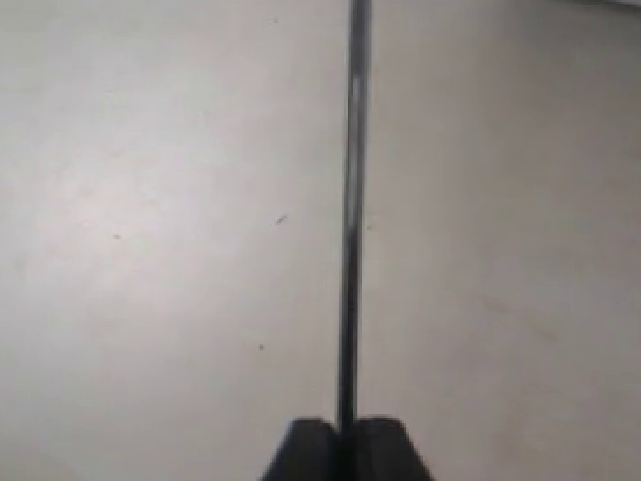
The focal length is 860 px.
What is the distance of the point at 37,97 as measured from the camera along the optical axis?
0.416 metres

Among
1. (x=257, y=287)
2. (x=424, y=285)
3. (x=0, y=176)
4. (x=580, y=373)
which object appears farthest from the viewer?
(x=0, y=176)

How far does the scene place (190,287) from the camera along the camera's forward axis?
34.3 cm

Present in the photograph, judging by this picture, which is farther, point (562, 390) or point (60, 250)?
point (60, 250)

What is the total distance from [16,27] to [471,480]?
31.6 cm

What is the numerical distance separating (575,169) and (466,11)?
0.259ft

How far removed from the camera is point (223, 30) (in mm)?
377

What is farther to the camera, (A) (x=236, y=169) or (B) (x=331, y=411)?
(A) (x=236, y=169)

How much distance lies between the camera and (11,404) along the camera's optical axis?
0.366m

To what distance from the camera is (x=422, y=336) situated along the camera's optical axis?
29.4cm

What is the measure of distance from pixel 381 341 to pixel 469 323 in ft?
0.105

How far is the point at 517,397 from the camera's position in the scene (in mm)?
273

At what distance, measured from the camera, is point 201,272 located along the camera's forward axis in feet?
1.125

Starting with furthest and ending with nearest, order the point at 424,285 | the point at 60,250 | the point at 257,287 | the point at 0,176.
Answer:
the point at 0,176 > the point at 60,250 > the point at 257,287 > the point at 424,285

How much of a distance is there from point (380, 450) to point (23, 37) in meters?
0.384

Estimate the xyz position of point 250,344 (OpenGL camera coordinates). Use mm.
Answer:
(-26, -39, -323)

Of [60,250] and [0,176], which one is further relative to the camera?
[0,176]

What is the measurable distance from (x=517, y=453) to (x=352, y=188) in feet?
0.375

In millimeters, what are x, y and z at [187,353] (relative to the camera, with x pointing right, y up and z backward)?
(-51, -44, -334)

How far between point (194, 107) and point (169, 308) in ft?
0.287

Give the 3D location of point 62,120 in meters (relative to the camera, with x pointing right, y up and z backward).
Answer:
(-0.118, 0.055, -0.404)

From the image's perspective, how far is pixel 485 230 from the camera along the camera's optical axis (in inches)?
11.62

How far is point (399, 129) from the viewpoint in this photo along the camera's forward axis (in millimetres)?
323
